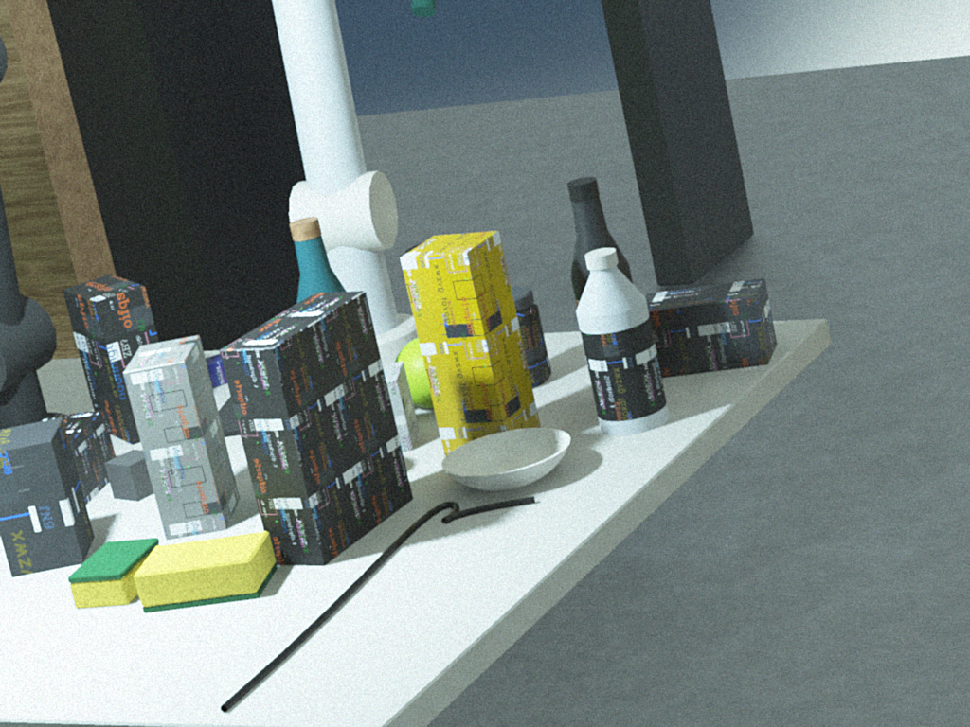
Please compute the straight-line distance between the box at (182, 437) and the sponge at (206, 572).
Approx. 0.2 meters.
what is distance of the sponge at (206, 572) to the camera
Approx. 2.5 meters.
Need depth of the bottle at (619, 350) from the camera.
Approx. 2.7 meters.
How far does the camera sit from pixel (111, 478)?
Approx. 2.9 meters.
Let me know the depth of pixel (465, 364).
Approx. 2.8 meters.
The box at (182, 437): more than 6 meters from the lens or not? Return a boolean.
False
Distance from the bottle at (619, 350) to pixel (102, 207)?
Approx. 2.8 meters.
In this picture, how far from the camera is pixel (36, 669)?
Approx. 2.5 meters.
